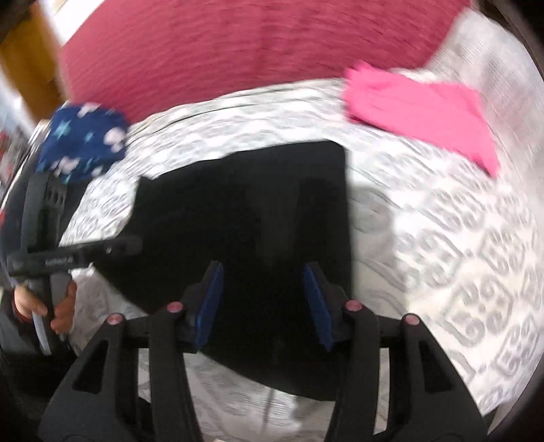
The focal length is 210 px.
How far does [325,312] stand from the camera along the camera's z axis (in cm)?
8.0

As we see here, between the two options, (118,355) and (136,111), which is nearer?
(118,355)

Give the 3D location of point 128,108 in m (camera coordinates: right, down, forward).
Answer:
(-0.402, -0.326, 0.448)

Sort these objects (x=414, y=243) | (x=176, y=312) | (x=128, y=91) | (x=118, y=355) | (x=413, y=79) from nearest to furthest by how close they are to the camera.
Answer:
(x=118, y=355)
(x=176, y=312)
(x=414, y=243)
(x=413, y=79)
(x=128, y=91)

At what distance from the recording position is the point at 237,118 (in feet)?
1.26

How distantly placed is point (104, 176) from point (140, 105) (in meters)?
0.22

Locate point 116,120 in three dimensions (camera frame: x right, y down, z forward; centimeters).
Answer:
(-44.7, -29.7, 44.9)

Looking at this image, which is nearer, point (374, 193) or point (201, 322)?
point (201, 322)

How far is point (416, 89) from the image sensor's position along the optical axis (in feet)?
0.89

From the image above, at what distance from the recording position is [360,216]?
205mm

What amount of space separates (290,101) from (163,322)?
0.42m

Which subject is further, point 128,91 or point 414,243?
point 128,91

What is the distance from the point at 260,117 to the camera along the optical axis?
1.210 ft

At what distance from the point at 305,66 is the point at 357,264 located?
1.248ft

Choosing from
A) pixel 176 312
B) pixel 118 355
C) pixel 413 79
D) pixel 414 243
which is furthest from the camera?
pixel 413 79

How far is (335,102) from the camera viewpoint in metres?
0.35

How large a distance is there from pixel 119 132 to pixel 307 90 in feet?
1.69

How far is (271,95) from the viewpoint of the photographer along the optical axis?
15.19 inches

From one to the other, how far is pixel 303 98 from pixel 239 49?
171 millimetres

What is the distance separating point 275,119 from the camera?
35.7 centimetres

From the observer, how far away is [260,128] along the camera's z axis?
35.7 centimetres

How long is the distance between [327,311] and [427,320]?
5.19 inches

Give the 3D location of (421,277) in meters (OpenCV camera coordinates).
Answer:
(0.143, 0.054, 0.148)
